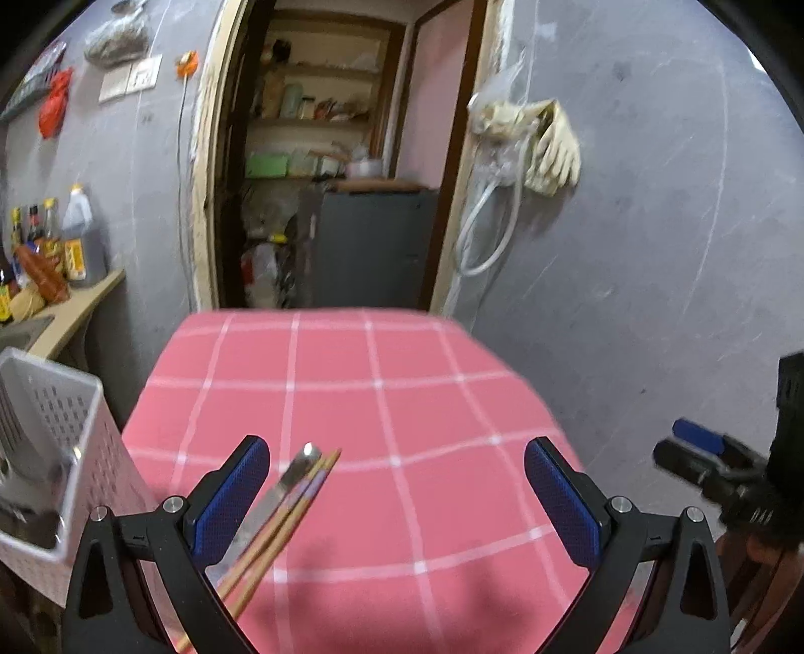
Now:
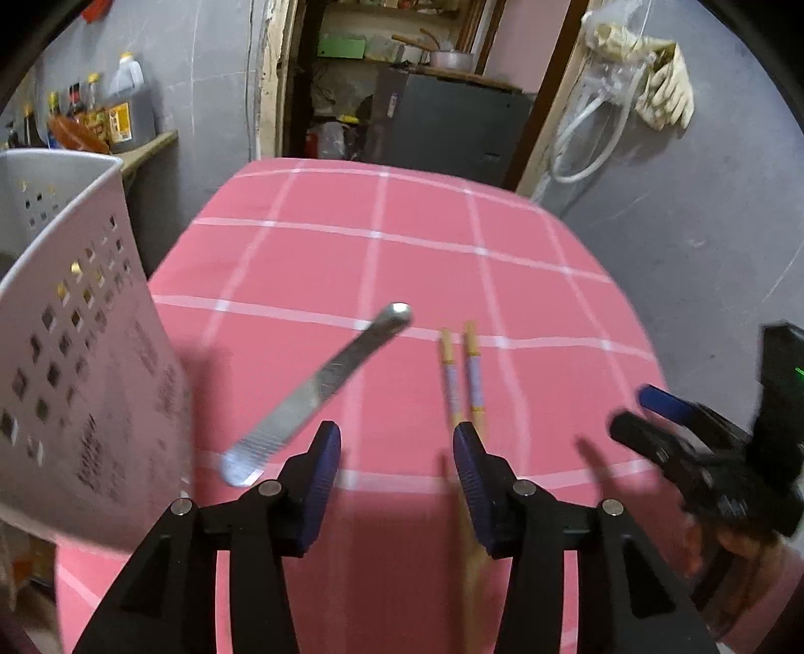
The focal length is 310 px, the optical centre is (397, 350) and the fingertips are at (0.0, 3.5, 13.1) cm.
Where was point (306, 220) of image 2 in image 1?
[236, 378]
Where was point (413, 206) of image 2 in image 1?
[319, 353]
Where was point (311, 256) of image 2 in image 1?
[241, 413]
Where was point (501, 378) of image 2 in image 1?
[396, 491]
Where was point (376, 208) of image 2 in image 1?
[289, 361]
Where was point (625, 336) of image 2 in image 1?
[517, 423]
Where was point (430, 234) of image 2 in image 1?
[334, 377]
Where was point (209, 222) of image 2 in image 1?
[161, 383]
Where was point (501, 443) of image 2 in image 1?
[394, 543]
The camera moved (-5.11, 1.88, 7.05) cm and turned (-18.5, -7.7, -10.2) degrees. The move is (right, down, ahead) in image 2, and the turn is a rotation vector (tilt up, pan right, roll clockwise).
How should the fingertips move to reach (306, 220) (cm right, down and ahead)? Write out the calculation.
Match in image 1: (236, 378)
Lens distortion: too large to triangulate
Estimated depth ≈ 26.1 cm
Right of the camera ≈ -8.4 cm
Down from the camera ≈ -12.0 cm
Offset = (right, down, depth) − fingertips = (-8.4, -12.0, 26.1) − (0.0, 3.5, 13.1) = (-8.4, -15.5, 13.0) cm
If I closed now, would that point be between the fingertips? no
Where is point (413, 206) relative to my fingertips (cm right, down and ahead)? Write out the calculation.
Match in image 1: (319, 353)
Lens distortion: too large to triangulate
Estimated depth ≈ 29.8 cm
Right of the camera ≈ 1.7 cm
Down from the camera ≈ -15.0 cm
Offset = (right, down, depth) − fingertips = (1.7, -15.0, 29.8) − (0.0, 3.5, 13.1) = (1.7, -18.5, 16.7) cm
If I closed now, would that point be between the fingertips? no
